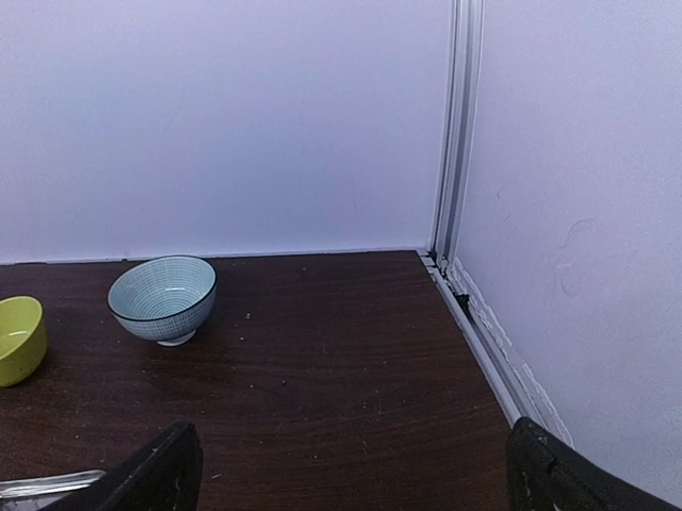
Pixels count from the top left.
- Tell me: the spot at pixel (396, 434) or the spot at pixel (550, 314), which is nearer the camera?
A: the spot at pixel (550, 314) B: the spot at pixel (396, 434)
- B: the spot at pixel (396, 434)
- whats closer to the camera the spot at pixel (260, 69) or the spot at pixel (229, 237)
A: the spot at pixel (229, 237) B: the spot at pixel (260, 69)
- B: the spot at pixel (260, 69)
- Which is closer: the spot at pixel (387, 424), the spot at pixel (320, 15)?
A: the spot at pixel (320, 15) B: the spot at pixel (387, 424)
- B: the spot at pixel (387, 424)
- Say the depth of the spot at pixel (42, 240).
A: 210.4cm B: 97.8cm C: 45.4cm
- C: 45.4cm
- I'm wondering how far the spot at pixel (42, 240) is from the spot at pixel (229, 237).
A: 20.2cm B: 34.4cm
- B: 34.4cm
